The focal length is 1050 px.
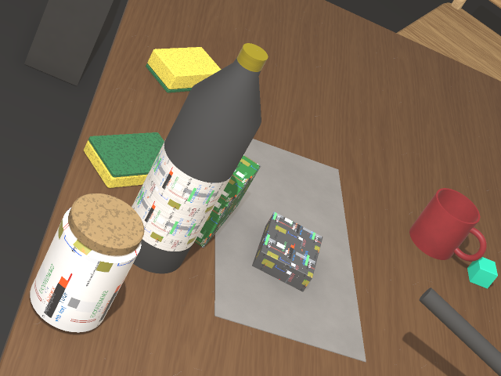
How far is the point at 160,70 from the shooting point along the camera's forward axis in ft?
5.247

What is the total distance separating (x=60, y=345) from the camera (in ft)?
3.731

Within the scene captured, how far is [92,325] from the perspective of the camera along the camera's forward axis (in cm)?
115.8

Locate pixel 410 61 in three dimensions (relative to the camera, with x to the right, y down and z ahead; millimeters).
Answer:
(312, -247, 2055)

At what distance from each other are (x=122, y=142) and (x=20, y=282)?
72.1cm

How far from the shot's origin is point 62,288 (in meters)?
1.114

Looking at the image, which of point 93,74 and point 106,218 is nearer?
point 106,218

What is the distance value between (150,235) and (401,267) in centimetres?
43.7

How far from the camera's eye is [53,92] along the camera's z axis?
253.3 centimetres

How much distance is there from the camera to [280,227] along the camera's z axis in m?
1.416

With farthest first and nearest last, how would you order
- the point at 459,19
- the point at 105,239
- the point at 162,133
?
the point at 459,19 > the point at 162,133 > the point at 105,239

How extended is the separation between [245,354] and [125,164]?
0.305 metres

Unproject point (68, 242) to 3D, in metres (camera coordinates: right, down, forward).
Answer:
(-0.188, 0.056, 1.088)

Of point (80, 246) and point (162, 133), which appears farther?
point (162, 133)

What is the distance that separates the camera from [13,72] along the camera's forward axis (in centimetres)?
252.3

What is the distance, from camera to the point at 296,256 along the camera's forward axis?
1384 mm

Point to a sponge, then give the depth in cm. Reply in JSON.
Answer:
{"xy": [124, 157], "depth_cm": 138.8}

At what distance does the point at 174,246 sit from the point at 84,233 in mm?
203

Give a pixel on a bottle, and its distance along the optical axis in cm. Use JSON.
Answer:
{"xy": [198, 160], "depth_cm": 118.1}
